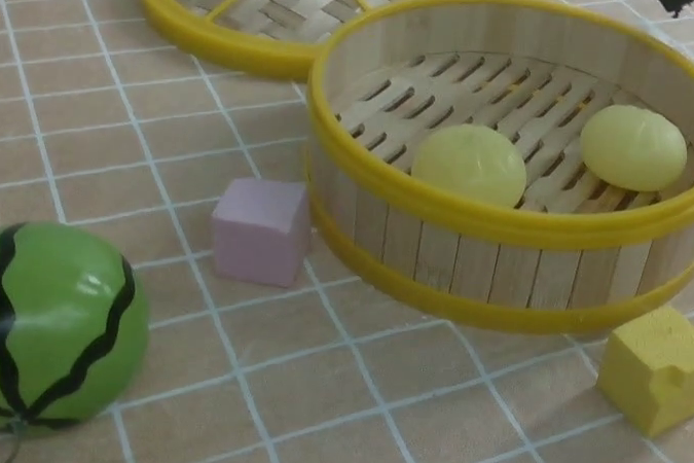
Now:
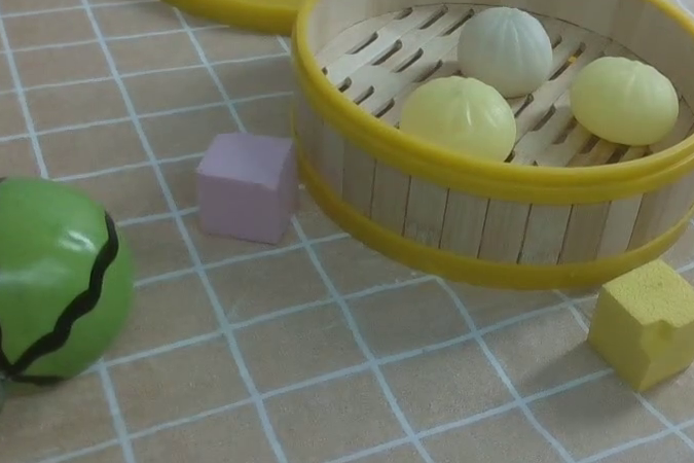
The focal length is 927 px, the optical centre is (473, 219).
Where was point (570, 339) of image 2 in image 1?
[579, 383]
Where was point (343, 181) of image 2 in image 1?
[356, 226]
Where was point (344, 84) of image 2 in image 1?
[357, 130]
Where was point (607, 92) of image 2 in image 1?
[616, 139]
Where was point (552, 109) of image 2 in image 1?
[562, 155]
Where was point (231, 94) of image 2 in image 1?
[247, 139]
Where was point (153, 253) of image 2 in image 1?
[168, 296]
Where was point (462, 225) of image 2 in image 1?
[472, 270]
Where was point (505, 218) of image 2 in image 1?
[515, 263]
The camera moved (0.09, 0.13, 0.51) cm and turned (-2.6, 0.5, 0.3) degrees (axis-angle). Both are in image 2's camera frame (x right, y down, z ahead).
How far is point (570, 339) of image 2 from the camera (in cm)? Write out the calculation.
Same point in image 1: (579, 383)
Lens distortion: small
With the camera's turn undone = (579, 383) rotated by (2.6, -0.5, -0.3) degrees = (571, 339)
Disparity in x = 571 - 570 = 1 px, too small to triangulate
Depth by eye ≈ 41.7 cm
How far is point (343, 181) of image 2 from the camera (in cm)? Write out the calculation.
Same point in image 1: (356, 226)
Lens distortion: small
With the camera's turn undone = (356, 226) rotated by (2.6, -0.5, -0.3) degrees = (348, 185)
Disparity in x = 348 - 343 = 5 px, too small to triangulate
Depth by eye ≈ 43.3 cm
